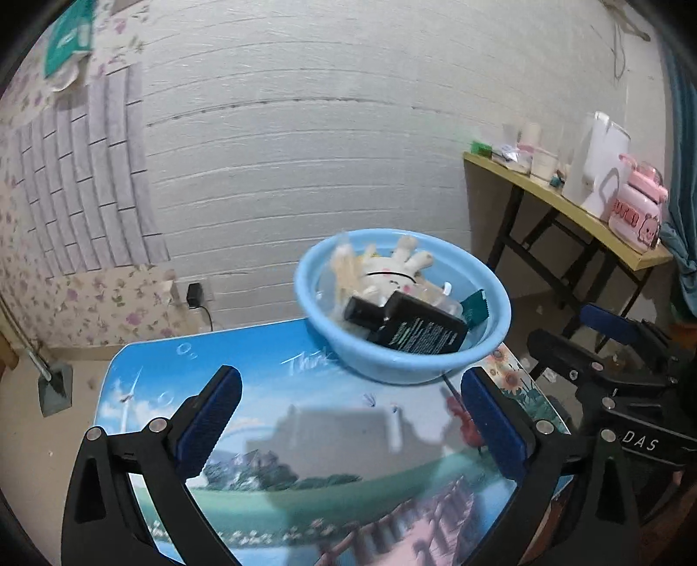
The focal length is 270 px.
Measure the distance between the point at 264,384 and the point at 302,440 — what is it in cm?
8.3

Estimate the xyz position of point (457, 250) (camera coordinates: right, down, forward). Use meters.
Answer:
(0.158, -0.059, 0.368)

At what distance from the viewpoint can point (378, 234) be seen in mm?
394

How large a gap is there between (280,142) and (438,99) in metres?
0.44

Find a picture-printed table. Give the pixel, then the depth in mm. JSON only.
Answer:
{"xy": [305, 435], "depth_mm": 238}

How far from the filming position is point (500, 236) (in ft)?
2.52

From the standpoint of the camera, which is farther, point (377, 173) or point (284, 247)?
point (284, 247)

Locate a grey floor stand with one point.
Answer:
(55, 386)

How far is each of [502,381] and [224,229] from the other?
0.71 metres

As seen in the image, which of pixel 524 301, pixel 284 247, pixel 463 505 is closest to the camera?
pixel 463 505

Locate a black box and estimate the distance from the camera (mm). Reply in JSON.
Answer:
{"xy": [419, 331], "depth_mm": 233}

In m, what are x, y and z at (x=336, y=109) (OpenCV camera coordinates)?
(-0.033, -0.437, 0.535)

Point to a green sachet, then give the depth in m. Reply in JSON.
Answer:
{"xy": [477, 307], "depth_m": 0.314}

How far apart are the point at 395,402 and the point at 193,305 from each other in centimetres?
66.6

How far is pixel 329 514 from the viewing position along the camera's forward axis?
0.17 metres

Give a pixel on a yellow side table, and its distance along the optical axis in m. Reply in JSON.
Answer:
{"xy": [566, 209], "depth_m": 0.390}

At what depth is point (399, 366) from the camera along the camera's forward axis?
0.21 metres

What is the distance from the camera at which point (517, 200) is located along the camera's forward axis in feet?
2.21

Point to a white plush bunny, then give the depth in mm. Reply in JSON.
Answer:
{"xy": [388, 274], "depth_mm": 290}

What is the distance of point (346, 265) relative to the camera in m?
0.26

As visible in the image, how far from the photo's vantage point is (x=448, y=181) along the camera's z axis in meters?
0.73

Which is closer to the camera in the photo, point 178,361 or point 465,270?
point 178,361

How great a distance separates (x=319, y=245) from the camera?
34.8 centimetres
